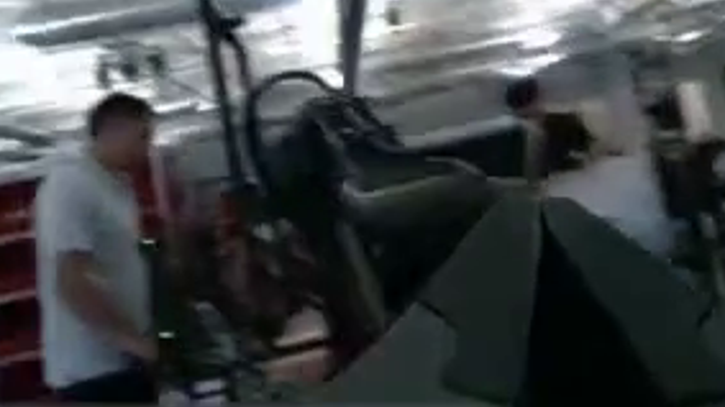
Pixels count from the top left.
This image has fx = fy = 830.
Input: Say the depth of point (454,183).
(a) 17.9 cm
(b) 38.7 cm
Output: b
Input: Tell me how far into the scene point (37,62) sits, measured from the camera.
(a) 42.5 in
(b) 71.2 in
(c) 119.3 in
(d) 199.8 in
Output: d
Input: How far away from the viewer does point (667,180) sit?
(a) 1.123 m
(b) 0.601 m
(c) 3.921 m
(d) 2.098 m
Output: c
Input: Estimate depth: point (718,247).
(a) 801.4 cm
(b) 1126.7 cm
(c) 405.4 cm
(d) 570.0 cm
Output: c
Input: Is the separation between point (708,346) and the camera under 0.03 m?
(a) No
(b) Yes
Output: a
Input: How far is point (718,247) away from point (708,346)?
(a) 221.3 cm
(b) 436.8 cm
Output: b
